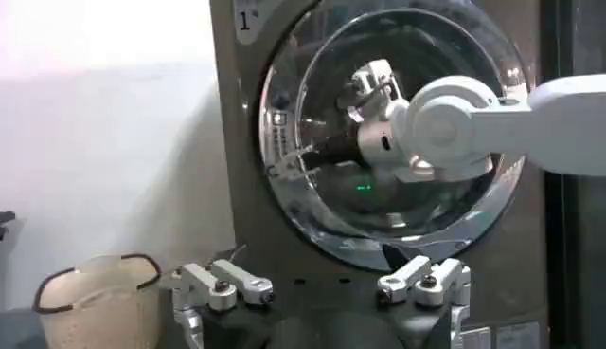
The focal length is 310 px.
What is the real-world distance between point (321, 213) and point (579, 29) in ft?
2.118

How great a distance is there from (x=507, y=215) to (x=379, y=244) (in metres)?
0.306

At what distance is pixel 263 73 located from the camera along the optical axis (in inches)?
22.37

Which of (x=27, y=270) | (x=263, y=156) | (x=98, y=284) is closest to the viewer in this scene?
(x=263, y=156)

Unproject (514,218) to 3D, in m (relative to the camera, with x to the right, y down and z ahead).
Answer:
(0.451, 0.085, 0.663)

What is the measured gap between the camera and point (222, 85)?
2.038ft

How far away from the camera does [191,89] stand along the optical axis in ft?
4.022

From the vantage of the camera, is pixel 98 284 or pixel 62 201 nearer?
pixel 98 284

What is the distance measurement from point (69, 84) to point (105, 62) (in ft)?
0.513

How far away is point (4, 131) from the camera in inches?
45.74

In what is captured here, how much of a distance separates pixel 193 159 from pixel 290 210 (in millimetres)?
799

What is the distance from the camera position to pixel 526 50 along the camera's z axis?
0.639 meters

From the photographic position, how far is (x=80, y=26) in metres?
1.143

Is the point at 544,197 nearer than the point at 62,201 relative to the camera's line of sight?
Yes

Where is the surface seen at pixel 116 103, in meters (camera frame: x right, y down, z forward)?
(-0.714, -0.285, 1.186)

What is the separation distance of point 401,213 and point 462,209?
0.393 feet

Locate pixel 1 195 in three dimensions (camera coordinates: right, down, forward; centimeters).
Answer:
(-114.3, 6.5, 117.6)

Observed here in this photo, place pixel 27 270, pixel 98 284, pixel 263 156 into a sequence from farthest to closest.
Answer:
1. pixel 27 270
2. pixel 98 284
3. pixel 263 156

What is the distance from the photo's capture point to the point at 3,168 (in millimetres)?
1171

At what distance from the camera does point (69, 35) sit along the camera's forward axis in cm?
114.0

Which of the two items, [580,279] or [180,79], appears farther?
[180,79]

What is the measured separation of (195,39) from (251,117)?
826 mm

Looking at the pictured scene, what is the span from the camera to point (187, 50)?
121.3cm
